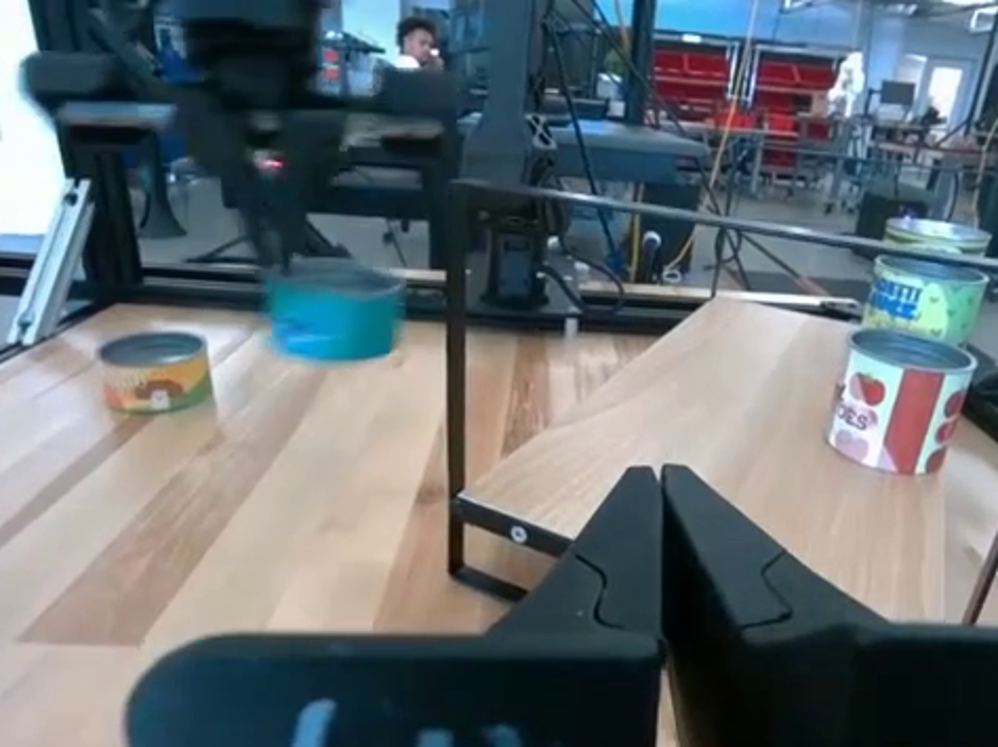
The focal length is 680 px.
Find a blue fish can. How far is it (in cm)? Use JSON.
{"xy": [333, 301], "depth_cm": 32.9}
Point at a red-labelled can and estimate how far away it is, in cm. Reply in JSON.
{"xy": [908, 371], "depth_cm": 33.0}
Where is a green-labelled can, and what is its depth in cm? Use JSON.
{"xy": [927, 295], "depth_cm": 39.2}
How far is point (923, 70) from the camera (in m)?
3.639
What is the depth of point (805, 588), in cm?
6.6
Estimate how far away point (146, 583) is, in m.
0.298
